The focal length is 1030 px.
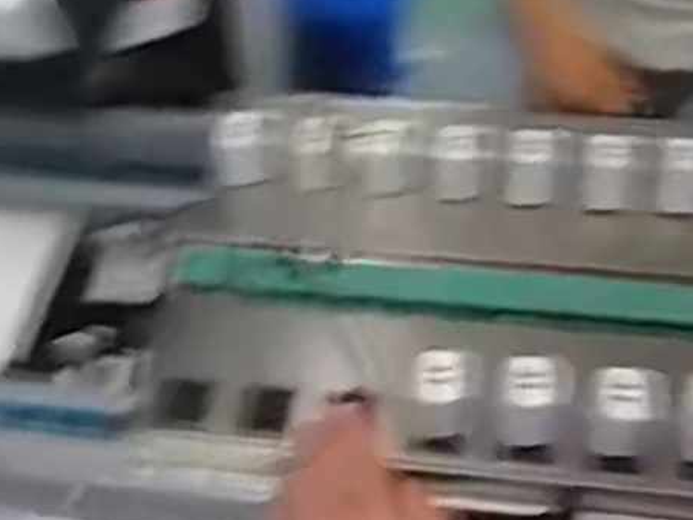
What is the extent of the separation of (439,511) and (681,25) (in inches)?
22.27

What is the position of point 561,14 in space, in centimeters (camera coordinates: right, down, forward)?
(22.7, -25.8, 108.0)

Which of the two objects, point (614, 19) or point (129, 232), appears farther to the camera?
point (614, 19)

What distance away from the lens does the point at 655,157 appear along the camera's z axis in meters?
0.835

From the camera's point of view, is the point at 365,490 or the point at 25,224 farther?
the point at 25,224

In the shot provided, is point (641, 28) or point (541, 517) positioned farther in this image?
point (641, 28)

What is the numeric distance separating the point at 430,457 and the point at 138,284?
371 millimetres

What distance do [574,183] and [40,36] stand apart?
0.423m

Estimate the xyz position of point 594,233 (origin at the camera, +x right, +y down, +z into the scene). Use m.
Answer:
(0.204, -0.021, 0.845)

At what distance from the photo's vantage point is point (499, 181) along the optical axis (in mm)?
838

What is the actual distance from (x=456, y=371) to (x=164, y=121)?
1.327 feet

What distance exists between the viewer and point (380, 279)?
2.620ft

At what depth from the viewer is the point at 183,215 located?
868mm

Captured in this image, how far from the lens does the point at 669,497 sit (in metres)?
0.686

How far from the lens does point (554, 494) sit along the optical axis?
68.7 cm

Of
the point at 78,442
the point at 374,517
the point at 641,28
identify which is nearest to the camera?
the point at 374,517

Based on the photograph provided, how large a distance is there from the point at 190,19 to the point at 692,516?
0.581 metres

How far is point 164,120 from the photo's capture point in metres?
0.935

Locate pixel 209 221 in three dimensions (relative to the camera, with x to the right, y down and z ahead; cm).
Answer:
(-11.6, -3.2, 86.4)

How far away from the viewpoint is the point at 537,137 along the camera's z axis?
0.820 meters

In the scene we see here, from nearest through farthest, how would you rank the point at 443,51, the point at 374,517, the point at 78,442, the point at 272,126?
the point at 374,517, the point at 78,442, the point at 272,126, the point at 443,51

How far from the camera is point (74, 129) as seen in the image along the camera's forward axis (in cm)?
96.5

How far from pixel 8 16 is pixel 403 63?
3.309 ft
